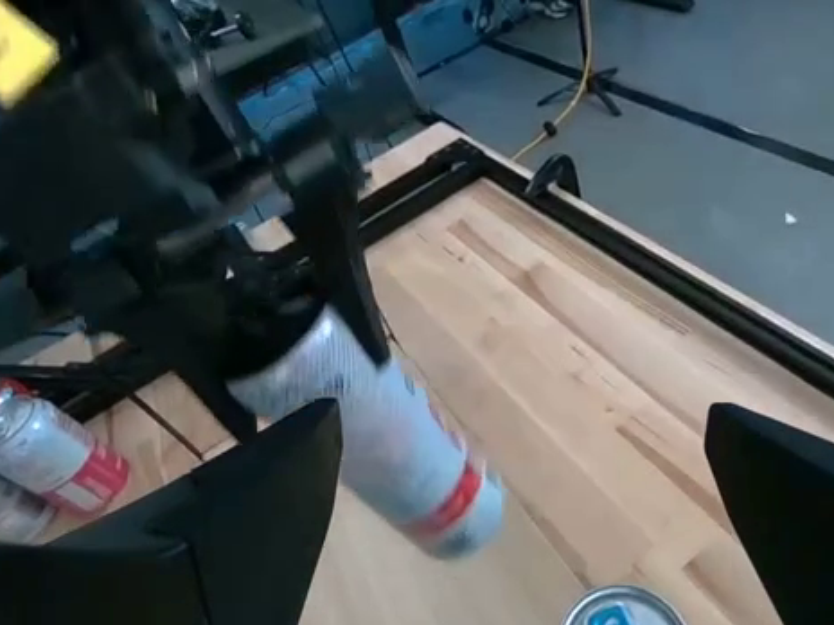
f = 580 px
Which way must you shift to be aligned with the white can seen at <414, 475>: left or right?
=> Left
How far ahead along the tool axis is the white can seen at <414, 475> from the TCP (mm)?
=> 124 mm
